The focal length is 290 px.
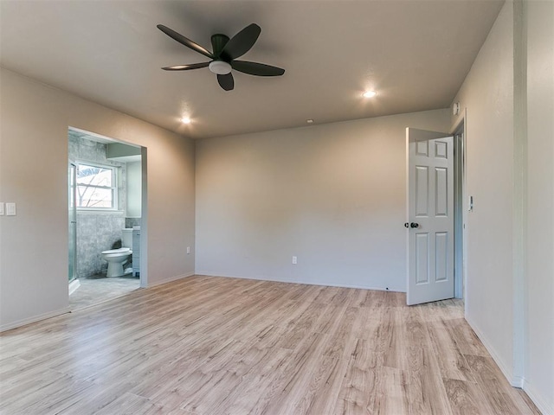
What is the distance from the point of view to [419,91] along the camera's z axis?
10.5 ft

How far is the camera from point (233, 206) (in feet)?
16.3

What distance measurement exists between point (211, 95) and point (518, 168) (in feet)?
9.55

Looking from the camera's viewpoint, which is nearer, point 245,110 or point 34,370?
point 34,370

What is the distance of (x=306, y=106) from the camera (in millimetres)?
3660

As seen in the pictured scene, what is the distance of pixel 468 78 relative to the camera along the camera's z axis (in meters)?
2.77

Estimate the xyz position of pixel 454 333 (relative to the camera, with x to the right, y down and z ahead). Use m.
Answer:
(1.58, 1.12, 2.55)

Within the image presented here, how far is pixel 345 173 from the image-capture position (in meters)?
4.25

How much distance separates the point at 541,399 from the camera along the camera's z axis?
1530mm

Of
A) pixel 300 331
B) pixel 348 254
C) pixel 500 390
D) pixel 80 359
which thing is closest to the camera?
pixel 500 390

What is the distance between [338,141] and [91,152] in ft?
14.3

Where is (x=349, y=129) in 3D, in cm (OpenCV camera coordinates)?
(106, -115, 423)

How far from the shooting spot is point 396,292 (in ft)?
12.8

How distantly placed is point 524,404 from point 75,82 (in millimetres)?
4378

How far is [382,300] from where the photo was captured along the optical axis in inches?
140

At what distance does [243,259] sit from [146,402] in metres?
3.26

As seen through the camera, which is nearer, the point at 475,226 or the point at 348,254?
the point at 475,226

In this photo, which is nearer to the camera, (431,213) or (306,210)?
(431,213)

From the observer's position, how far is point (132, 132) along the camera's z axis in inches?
157

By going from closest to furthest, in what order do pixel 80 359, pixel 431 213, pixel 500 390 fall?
pixel 500 390 < pixel 80 359 < pixel 431 213

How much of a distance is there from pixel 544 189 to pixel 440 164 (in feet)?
7.11

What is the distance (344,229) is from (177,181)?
9.26 feet

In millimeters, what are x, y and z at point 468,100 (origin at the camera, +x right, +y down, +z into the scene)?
(1848, -1030, 2775)
